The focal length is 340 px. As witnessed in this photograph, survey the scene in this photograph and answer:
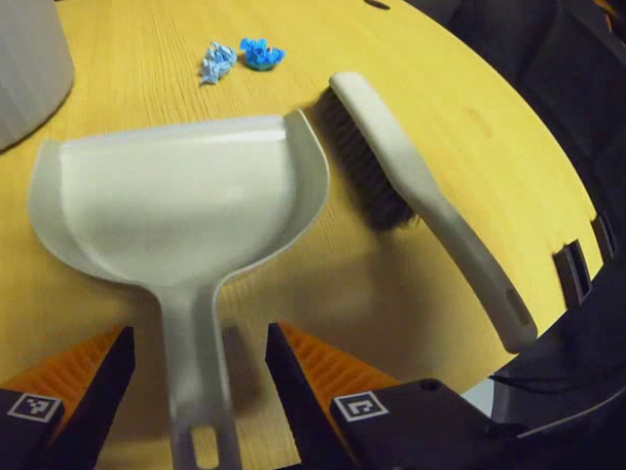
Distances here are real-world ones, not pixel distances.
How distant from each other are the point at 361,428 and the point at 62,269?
0.19 meters

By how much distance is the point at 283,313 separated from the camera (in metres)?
0.19

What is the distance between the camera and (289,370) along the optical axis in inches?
4.47

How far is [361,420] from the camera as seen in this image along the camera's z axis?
0.08m

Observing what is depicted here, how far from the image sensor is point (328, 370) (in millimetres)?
108

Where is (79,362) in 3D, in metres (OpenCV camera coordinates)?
(-0.075, 0.053, 0.084)

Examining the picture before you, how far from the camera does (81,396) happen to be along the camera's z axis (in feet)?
0.23

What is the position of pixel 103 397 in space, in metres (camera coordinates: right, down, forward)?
(-0.066, 0.067, 0.085)

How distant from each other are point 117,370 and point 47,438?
61mm

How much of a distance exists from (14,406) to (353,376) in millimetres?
105

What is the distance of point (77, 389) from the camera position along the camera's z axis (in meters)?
0.07

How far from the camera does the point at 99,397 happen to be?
0.08 metres

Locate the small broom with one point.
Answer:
(410, 186)

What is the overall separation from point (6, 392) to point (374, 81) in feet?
1.23

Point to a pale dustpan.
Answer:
(179, 191)

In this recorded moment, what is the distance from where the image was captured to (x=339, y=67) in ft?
0.99
